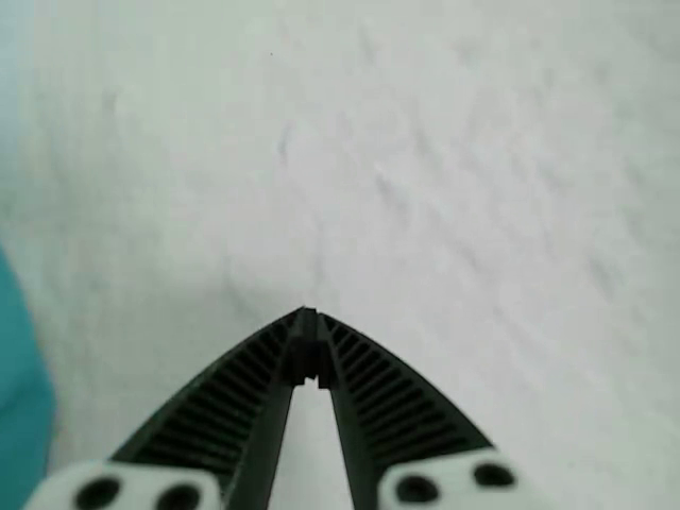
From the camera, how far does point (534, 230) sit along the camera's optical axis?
153mm

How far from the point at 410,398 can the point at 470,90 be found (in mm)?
111

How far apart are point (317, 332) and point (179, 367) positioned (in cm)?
6.3

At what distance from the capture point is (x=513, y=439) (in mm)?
146

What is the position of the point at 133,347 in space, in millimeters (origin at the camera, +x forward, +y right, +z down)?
(163, -70, 32)

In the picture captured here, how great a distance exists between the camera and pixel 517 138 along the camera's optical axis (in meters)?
0.158

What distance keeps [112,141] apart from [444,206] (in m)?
0.121

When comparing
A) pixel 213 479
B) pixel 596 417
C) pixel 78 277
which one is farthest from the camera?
pixel 78 277

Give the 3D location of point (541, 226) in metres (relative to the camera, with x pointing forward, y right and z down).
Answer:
(0.153, 0.064, -0.009)

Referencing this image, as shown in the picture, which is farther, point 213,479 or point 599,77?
point 599,77

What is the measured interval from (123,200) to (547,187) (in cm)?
14.5

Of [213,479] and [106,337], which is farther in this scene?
[106,337]

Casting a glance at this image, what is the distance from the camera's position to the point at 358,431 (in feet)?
0.286

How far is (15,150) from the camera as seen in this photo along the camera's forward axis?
0.588ft

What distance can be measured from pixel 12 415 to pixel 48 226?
0.213ft

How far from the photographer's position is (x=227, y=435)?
0.086m

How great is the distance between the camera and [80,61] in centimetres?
18.1

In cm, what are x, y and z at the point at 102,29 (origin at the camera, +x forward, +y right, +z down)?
(18.2, -9.0, -8.5)

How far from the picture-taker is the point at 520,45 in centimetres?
16.2

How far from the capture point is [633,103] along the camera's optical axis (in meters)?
0.155

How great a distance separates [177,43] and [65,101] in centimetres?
4.8

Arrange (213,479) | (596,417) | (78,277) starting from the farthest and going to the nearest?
(78,277) → (596,417) → (213,479)
